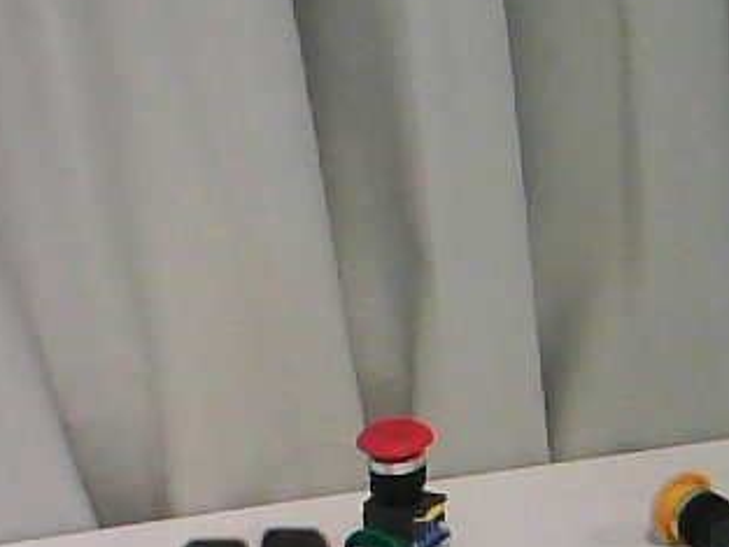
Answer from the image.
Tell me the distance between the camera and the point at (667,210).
63.8 centimetres
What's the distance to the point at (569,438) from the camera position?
69.0 centimetres
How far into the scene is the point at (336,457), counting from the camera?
67.2 centimetres
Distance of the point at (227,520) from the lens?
65.9 centimetres
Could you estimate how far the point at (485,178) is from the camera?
61.9 centimetres
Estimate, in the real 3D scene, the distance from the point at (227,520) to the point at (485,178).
24.6 centimetres
